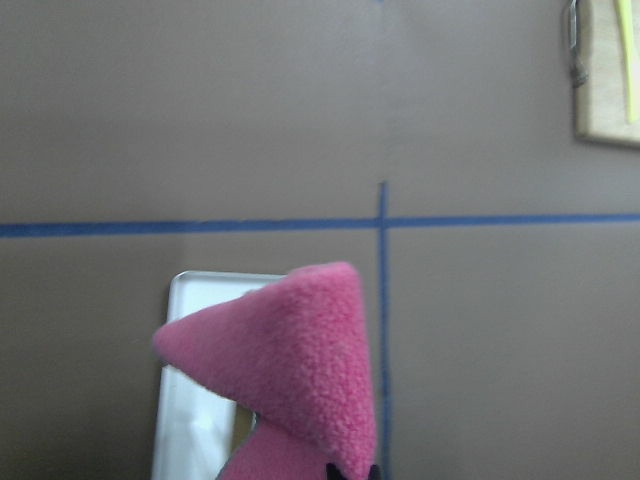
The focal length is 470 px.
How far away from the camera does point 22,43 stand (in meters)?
0.328

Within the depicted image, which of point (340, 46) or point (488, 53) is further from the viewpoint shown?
point (488, 53)

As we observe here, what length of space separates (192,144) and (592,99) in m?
0.437

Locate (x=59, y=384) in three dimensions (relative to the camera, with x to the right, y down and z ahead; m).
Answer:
(-0.190, 0.103, 0.337)

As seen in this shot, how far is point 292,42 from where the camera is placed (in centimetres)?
40.3

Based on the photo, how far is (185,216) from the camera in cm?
37.0

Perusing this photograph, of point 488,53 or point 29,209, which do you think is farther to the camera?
point 488,53

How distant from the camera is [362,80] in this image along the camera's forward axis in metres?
0.428

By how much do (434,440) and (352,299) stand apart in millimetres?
356

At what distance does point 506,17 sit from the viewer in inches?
19.31

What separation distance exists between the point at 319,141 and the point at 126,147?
0.159 m

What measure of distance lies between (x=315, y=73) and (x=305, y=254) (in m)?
0.160

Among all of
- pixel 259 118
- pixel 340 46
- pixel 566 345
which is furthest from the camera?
pixel 566 345

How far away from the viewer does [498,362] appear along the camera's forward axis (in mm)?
485

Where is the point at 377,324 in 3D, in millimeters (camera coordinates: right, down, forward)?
(53, 76, 433)

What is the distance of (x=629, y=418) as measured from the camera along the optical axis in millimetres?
557

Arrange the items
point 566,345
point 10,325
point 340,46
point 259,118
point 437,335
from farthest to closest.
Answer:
point 566,345 → point 437,335 → point 340,46 → point 259,118 → point 10,325

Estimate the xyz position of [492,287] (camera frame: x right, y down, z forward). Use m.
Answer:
(0.178, 0.046, 0.482)

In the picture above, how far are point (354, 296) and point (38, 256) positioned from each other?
0.894 ft

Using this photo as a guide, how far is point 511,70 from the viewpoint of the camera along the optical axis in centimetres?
49.3

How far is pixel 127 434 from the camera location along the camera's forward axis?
0.354m

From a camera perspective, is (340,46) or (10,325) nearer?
(10,325)

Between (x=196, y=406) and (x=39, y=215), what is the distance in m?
0.186
